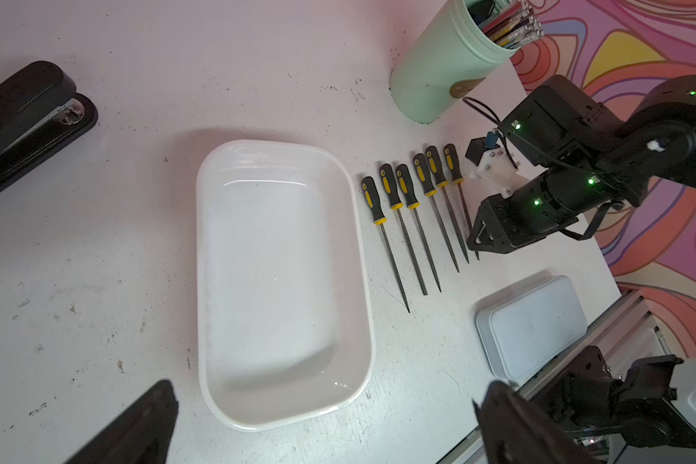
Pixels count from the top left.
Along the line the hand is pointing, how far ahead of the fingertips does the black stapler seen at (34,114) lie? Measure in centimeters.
About 21.9 cm.
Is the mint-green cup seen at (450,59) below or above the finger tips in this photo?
In the photo, the mint-green cup seen at (450,59) is above the finger tips.
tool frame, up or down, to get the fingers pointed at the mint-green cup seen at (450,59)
Move up.
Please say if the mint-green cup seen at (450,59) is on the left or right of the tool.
Right, as far as I can tell.
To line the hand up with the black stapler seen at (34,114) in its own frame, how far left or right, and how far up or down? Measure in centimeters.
Move 25.2 cm to the left and 4.1 cm up.
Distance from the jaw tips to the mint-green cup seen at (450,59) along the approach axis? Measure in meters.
0.393 m or so.
